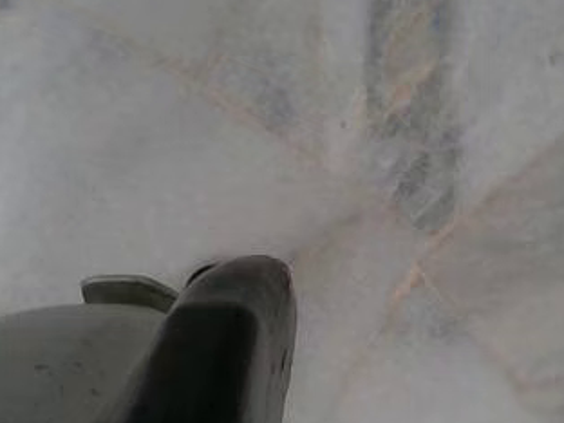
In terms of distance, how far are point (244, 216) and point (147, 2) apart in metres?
0.20

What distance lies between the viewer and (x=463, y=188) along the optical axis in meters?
0.61

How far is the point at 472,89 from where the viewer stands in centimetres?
61.5

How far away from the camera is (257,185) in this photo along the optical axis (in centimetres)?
63.2

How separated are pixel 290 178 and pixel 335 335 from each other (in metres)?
0.14

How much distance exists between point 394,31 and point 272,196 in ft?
0.57

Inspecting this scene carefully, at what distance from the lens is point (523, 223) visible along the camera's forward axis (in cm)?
61.1

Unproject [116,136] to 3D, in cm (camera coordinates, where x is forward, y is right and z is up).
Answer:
(63.9, -14.2, 6.4)

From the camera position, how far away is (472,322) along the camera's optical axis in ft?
2.00

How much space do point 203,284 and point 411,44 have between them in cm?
56.7

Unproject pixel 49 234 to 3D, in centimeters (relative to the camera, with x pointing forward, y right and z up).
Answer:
(63.0, -19.7, -2.0)

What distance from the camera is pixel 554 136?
24.14 inches

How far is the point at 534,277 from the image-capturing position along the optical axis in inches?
24.02

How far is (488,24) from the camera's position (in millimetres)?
616

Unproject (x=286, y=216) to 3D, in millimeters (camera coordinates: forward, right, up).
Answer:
(628, 4, -4)

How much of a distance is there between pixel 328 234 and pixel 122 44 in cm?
24.2

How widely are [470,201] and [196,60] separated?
0.872 ft

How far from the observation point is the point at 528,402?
23.97 inches
